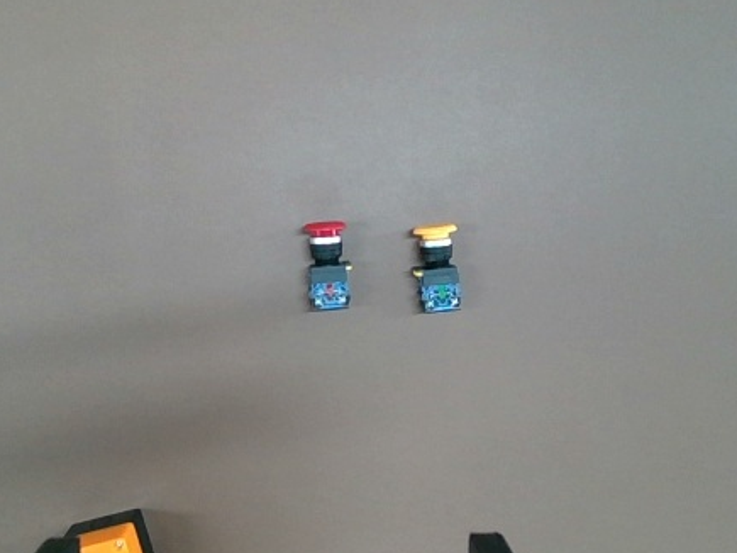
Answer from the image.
Now find how far pixel (390, 294) is from pixel (597, 131). In centimeters, please. A rough figure will do.
24
Tell me the distance from the camera to pixel (597, 131). In centimeters, please. A rough figure will do.
62
does the camera sit more than 200 centimetres from pixel (554, 407)
Reply YES or NO.
NO
How far does the camera sit from pixel (598, 106) in centimeters? A rough figure will do.
62
